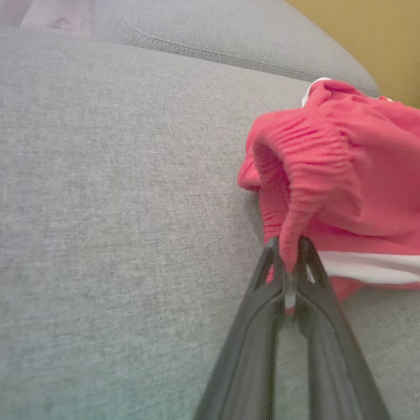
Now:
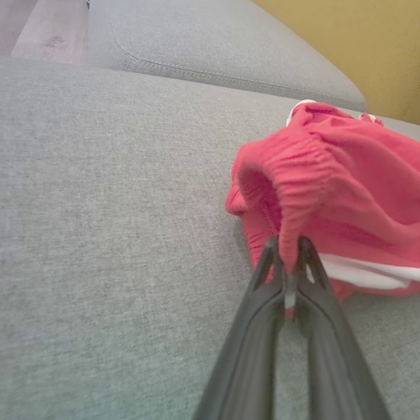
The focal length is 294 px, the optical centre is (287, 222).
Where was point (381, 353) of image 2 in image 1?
[407, 345]
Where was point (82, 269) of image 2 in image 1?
[86, 244]
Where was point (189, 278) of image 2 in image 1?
[202, 257]
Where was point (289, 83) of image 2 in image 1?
[300, 66]
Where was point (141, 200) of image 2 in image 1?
[150, 173]
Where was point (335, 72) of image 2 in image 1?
[348, 57]
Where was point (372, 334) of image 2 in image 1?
[397, 324]
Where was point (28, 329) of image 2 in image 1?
[25, 307]
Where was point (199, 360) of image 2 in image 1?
[214, 347]
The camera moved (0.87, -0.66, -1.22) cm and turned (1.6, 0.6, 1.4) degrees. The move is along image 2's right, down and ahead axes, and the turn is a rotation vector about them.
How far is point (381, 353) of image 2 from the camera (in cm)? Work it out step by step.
Same point in image 1: (407, 345)
Lens distortion: small
Without the rotation = (407, 345) rotated by (-1.6, -0.6, -1.4) degrees = (408, 351)
Disparity in x = 408 − 381 = 27 px
Pixels from centre = 408 − 287 = 121 px
Depth = (focal length × move right − pixels from centre × move ahead) ÷ disparity = (294 × 0.87 − 121 × (-1.22)) ÷ 27 = (255.78 − (-147.62)) ÷ 27 = 403.4 ÷ 27 = 14.9 cm
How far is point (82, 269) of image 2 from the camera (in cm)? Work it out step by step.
Same point in image 1: (86, 244)
Lens distortion: small
Without the rotation = (86, 244) rotated by (-1.6, -0.6, -1.4) degrees = (82, 257)
Disparity in y = 257 − 269 = -12 px
Pixels from centre = 257 − 222 = 35 px
Depth = (focal length × move down − pixels from centre × move ahead) ÷ disparity = (294 × (-0.66) − 35 × (-1.22)) ÷ (-12) = (-194.04 − (-42.7)) ÷ (-12) = -151.34 ÷ (-12) = 12.6 cm
